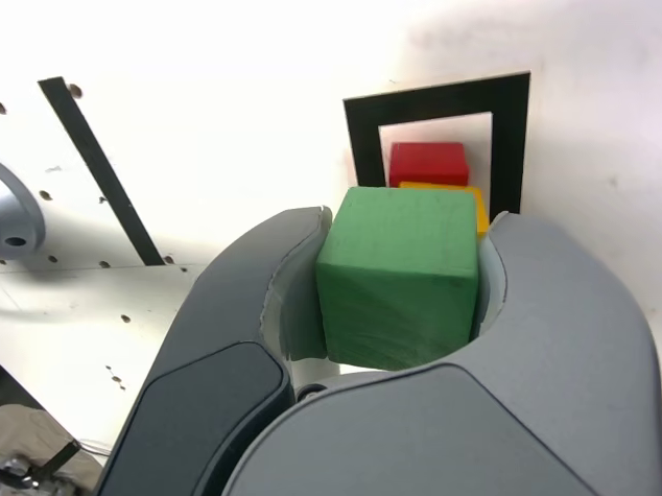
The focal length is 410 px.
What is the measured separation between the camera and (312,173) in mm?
262

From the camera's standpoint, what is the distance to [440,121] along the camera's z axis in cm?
22.8

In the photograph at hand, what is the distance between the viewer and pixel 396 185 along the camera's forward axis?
215mm

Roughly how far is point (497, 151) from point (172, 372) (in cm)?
21.7

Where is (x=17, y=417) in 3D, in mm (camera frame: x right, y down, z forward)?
(-1937, 1045, 2476)

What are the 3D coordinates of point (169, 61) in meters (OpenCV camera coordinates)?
(-0.093, -0.108, 0.233)

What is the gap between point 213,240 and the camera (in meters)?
0.309

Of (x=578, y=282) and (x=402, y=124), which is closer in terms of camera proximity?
(x=578, y=282)

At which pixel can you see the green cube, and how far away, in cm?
(399,274), 9.5 cm

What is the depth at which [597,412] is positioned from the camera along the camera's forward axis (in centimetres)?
5.4

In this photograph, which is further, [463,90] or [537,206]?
[537,206]

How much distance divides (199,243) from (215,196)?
48 millimetres

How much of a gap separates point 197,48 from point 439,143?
14.6 cm

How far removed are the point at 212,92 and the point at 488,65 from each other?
0.154m

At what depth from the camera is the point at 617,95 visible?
205mm

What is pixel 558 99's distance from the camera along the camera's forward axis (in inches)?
8.31

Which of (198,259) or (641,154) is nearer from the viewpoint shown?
(641,154)

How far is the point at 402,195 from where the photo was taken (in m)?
0.116
